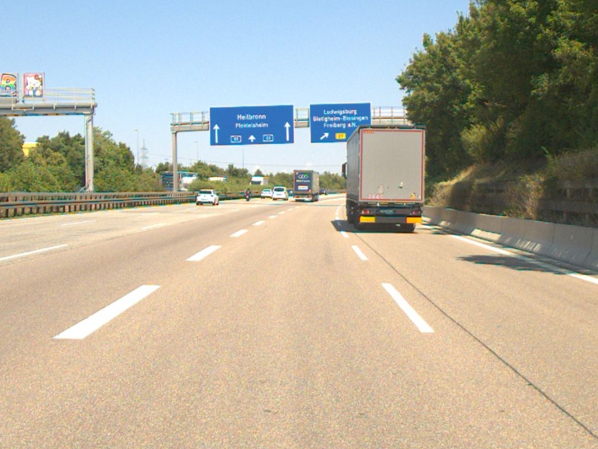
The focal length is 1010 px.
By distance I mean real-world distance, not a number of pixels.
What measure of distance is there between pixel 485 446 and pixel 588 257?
1692 centimetres

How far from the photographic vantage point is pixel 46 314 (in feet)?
41.1

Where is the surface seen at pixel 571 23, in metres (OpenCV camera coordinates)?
(8.75, -6.14, 32.35)

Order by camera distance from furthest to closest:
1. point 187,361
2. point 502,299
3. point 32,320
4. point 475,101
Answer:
point 475,101 > point 502,299 > point 32,320 > point 187,361

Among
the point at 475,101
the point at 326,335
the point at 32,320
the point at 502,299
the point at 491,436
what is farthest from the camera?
the point at 475,101

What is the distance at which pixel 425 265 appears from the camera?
2171 centimetres

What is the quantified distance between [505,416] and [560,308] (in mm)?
7284

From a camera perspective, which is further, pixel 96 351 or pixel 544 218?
pixel 544 218

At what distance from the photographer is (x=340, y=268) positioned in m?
20.5

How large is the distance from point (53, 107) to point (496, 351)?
65103 mm

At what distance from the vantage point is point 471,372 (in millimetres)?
8945

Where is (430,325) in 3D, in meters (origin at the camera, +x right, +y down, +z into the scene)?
(1.57, 1.14, 12.13)

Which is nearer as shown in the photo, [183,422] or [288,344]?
[183,422]

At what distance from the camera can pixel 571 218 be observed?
29.0 metres

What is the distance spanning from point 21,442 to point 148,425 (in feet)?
2.82

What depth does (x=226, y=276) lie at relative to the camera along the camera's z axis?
60.5 feet

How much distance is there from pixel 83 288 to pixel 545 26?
88.2 ft

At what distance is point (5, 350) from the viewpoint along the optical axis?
9.76m

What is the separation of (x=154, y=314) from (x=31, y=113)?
2454 inches

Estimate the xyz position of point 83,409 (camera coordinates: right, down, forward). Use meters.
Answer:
(-1.54, 1.26, 7.28)

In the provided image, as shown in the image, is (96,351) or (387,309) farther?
(387,309)

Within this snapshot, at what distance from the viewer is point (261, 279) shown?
17.9 meters

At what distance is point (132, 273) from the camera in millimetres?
18586
